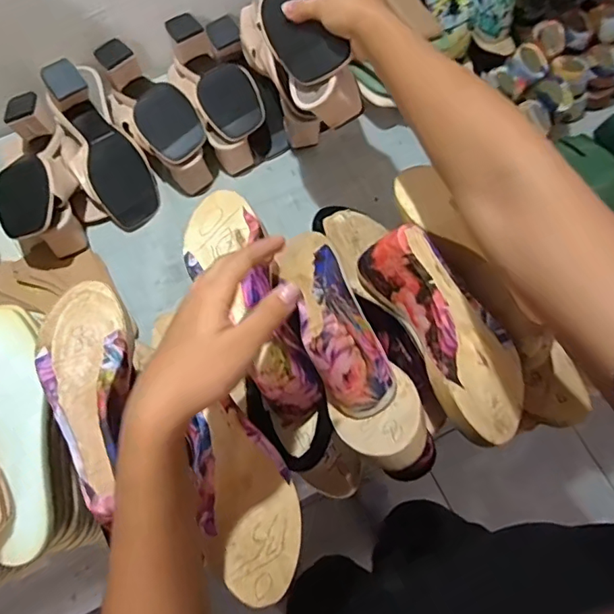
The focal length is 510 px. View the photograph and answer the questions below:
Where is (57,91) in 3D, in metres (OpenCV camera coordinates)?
(-0.347, -0.299, 0.703)

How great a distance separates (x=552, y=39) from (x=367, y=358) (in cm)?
62.9

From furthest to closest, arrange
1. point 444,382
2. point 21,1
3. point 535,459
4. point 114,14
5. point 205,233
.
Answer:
point 535,459, point 114,14, point 21,1, point 205,233, point 444,382

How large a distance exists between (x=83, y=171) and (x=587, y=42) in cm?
77.8

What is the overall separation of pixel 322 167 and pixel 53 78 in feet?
1.302

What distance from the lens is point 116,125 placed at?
760 millimetres

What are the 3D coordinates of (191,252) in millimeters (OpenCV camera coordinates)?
(-111, -53, 485)

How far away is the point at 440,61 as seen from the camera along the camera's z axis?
1.227 ft

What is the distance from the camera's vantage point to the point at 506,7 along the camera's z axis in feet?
2.559

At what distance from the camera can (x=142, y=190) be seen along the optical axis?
0.748 meters

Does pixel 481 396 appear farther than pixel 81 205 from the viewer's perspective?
No

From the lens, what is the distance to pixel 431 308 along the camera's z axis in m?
0.463

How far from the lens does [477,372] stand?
0.443 m

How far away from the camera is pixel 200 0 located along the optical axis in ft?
2.495

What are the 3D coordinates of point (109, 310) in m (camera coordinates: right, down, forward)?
(-0.180, 0.003, 0.462)

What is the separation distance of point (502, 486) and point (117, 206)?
44.24 inches

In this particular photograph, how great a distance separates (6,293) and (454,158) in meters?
0.633

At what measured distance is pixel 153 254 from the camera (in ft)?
2.403

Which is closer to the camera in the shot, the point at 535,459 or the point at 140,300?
the point at 140,300

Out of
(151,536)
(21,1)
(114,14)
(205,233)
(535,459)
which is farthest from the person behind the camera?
(535,459)

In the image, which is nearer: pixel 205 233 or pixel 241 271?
pixel 241 271

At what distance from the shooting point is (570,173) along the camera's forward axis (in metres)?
0.307

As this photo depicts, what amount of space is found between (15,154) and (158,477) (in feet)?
2.350
